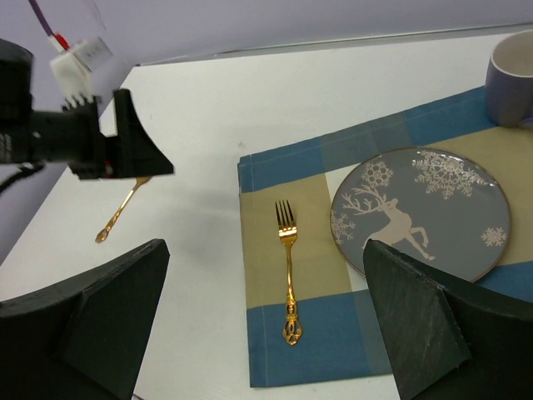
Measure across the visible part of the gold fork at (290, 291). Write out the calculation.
True size ~ 20.8 cm
Opposite edges: (285, 201), (293, 344)
Apparent size = sqrt((293 - 285)**2 + (344 - 201)**2) = 143 px
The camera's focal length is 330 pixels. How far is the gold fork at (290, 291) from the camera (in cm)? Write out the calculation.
Distance from the camera = focal length * true size / apparent size = 330 * 20.8 / 143 = 48.0 cm
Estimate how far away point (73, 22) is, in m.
0.82
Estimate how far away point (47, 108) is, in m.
0.79
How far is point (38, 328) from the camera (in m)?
0.07
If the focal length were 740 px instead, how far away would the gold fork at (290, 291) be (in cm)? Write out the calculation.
Distance from the camera = focal length * true size / apparent size = 740 * 20.8 / 143 = 107.6 cm
